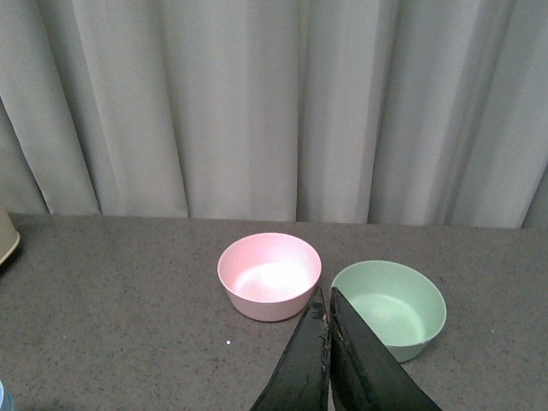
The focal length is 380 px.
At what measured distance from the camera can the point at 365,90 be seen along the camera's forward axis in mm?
480

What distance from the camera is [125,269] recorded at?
1.666 feet

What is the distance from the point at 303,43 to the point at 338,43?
0.159 feet

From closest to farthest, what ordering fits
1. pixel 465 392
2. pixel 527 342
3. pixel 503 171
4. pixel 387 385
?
pixel 387 385 < pixel 465 392 < pixel 527 342 < pixel 503 171

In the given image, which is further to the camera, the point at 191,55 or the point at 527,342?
the point at 191,55

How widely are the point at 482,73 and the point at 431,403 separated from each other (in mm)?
548

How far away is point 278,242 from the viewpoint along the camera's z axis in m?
0.492

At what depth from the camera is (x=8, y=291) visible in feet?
1.562

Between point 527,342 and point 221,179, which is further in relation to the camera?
point 221,179

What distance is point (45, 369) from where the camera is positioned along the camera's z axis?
1.249ft

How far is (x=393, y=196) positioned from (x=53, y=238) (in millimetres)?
521

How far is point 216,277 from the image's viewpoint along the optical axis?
19.34 inches

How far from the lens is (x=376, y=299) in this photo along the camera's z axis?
0.443 meters

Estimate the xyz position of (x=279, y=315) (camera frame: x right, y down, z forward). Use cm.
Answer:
(0.6, 12.0, 41.4)

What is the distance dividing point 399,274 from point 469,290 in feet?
0.353

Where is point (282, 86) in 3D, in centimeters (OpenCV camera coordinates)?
(1.1, -15.1, 48.7)

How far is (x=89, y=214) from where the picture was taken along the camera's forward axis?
624mm

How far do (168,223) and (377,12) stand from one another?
0.412 metres

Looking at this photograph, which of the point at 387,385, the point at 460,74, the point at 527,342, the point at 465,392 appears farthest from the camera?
the point at 460,74

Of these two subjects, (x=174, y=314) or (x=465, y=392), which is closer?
(x=465, y=392)

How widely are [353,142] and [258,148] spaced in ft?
0.428

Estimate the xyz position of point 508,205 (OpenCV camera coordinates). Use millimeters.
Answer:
(361, 0, 573)

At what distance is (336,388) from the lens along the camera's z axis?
0.082m
